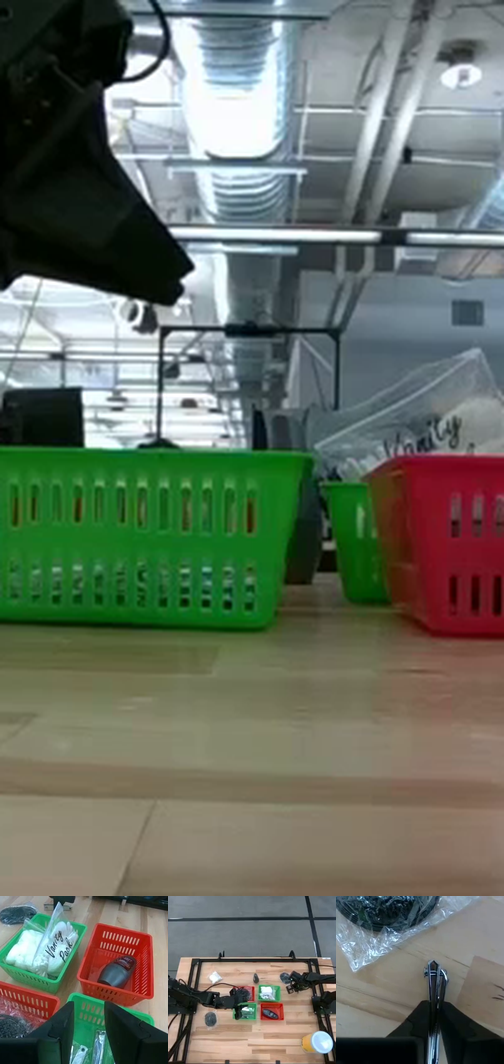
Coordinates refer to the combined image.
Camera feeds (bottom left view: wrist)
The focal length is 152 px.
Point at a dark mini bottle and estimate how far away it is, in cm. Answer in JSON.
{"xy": [116, 973], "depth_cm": 25.0}
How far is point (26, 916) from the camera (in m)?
0.394
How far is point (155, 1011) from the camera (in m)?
0.263
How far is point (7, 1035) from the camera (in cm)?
18.7
